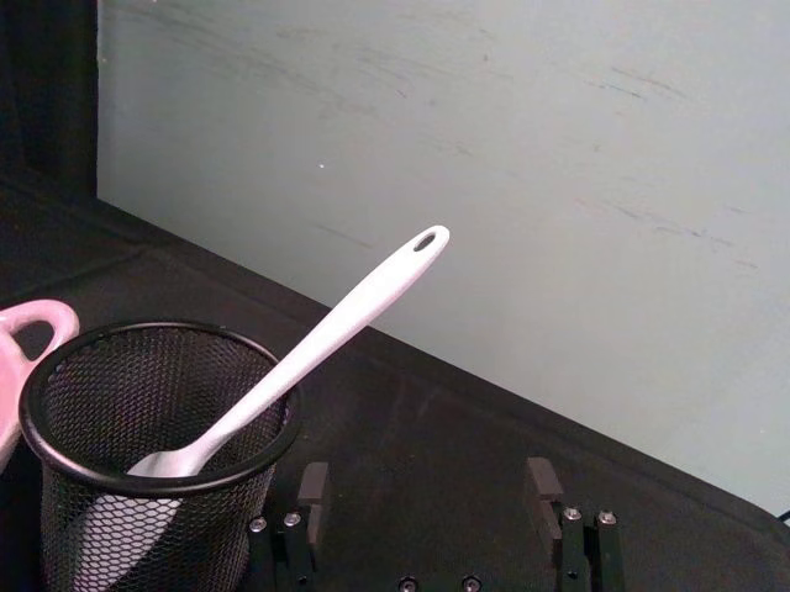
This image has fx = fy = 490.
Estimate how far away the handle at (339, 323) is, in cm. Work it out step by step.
True size ~ 13.8 cm
Endpoints: (200, 446), (447, 230)
Apparent size = sqrt((447 - 200)**2 + (446 - 230)**2) = 328 px
Distance = focal length * true size / apparent size = 490 * 13.8 / 328 = 20.6 cm
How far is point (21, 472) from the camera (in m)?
0.24
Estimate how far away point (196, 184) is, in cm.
80.8
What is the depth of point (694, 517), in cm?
35.0
